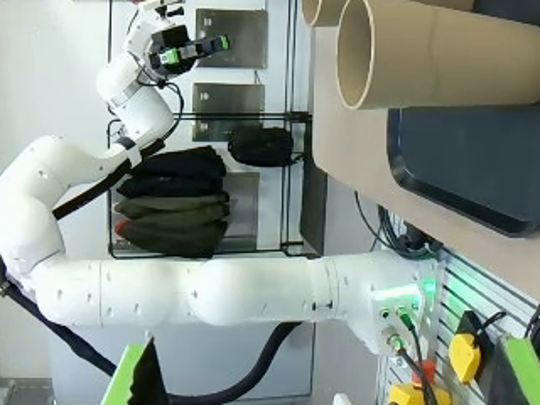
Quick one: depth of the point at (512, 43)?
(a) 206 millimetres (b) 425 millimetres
(b) 425 millimetres
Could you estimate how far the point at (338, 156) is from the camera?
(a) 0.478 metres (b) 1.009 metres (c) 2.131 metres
(b) 1.009 metres
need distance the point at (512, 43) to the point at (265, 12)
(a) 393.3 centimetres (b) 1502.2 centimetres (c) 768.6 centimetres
(a) 393.3 centimetres
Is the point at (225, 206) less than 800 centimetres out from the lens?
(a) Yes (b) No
(a) Yes
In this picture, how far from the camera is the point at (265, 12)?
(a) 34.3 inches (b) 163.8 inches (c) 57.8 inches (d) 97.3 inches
(b) 163.8 inches
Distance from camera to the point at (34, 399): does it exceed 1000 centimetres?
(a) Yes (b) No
(b) No
